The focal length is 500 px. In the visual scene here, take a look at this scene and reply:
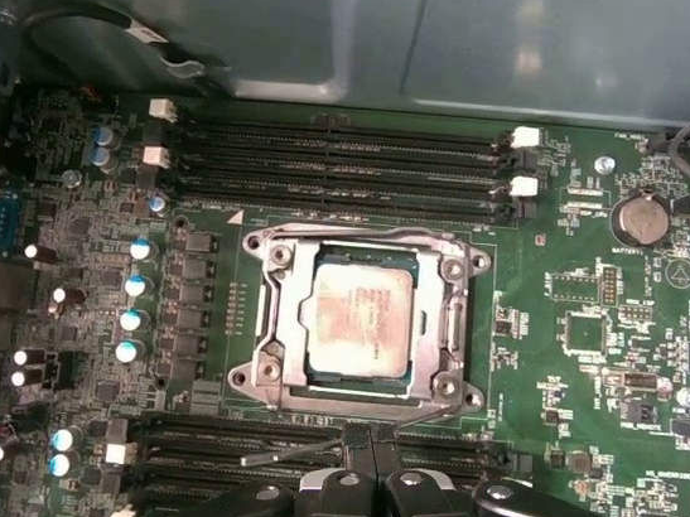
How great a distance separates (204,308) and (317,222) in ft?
0.192

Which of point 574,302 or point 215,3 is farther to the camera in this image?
point 574,302

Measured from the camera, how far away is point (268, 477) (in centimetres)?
19.3

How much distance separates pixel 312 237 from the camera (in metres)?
0.208

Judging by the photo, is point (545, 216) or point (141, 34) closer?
point (141, 34)

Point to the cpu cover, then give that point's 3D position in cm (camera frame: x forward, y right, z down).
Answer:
(444, 310), at (20.1, 4.0, 2.1)

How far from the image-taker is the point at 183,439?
0.197m

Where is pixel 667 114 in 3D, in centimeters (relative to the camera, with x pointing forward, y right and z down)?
(20.4, 13.2, -5.9)

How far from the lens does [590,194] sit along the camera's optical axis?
214 millimetres

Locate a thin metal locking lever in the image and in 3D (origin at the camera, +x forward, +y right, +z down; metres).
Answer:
[289, 453], at (0.192, -0.021, 0.075)

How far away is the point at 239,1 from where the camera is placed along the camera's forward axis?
158mm

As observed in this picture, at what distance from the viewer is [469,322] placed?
0.206 m

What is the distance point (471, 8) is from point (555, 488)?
180 mm

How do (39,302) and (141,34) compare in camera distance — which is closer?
(141,34)

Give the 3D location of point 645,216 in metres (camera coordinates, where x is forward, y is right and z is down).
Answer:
(0.207, 0.124, -0.017)

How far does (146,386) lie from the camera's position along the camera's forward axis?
202mm

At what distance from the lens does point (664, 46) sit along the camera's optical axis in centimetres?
15.9

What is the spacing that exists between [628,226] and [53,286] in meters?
0.240

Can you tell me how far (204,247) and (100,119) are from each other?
0.254ft
